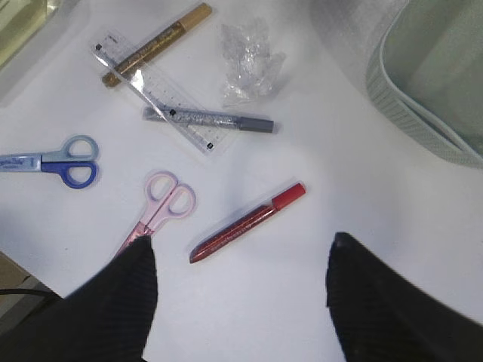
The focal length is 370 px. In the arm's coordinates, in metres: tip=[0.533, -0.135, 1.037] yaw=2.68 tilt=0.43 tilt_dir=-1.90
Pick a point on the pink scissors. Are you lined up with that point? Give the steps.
Pink scissors: at (158, 213)
Going straight down, the gripper lands at: (250, 190)
Offset right in the image ≈ -0.092 m
Offset up in the image ≈ -0.022 m
Image right, in the arm's axes = (cos(yaw), sin(yaw)) = (cos(2.68), sin(2.68)) = (-0.895, 0.445)
Image up, in the arm's axes = (-sin(yaw), cos(yaw)) = (-0.445, -0.895)
Move = offset right × image right + offset up × image up = -0.092 × (-0.895, 0.445) + (-0.022) × (-0.445, -0.895) = (0.092, -0.021) m
Target = tip + move = (0.533, -0.135) + (0.092, -0.021) = (0.625, -0.156) m
Length of the move = √(0.092² + (-0.021)²) = 0.094 m
Lined up (within 0.02 m)? 0.094 ≥ 0.02, so no
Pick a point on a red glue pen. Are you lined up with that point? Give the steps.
Red glue pen: at (282, 200)
Going straight down, the gripper lands at: (250, 190)
Offset right in the image ≈ 0.030 m
Offset up in the image ≈ -0.009 m
Image right, in the arm's axes = (cos(yaw), sin(yaw)) = (cos(2.68), sin(2.68)) = (-0.895, 0.445)
Image up, in the arm's axes = (-sin(yaw), cos(yaw)) = (-0.445, -0.895)
Move = offset right × image right + offset up × image up = 0.030 × (-0.895, 0.445) + (-0.009) × (-0.445, -0.895) = (-0.023, 0.021) m
Target = tip + move = (0.533, -0.135) + (-0.023, 0.021) = (0.510, -0.114) m
Length of the move = √((-0.023)² + 0.021²) = 0.031 m
Lined up (within 0.02 m)? 0.031 ≥ 0.02, so no
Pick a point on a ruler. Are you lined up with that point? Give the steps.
Ruler: at (205, 128)
Going straight down, the gripper lands at: (250, 190)
Offset right in the image ≈ -0.045 m
Offset up in the image ≈ 0.063 m
Image right, in the arm's axes = (cos(yaw), sin(yaw)) = (cos(2.68), sin(2.68)) = (-0.895, 0.445)
Image up, in the arm's axes = (-sin(yaw), cos(yaw)) = (-0.445, -0.895)
Move = offset right × image right + offset up × image up = -0.045 × (-0.895, 0.445) + 0.063 × (-0.445, -0.895) = (0.012, -0.076) m
Target = tip + move = (0.533, -0.135) + (0.012, -0.076) = (0.545, -0.211) m
Length of the move = √(0.012² + (-0.076)²) = 0.077 m
Lined up (within 0.02 m)? 0.077 ≥ 0.02, so no
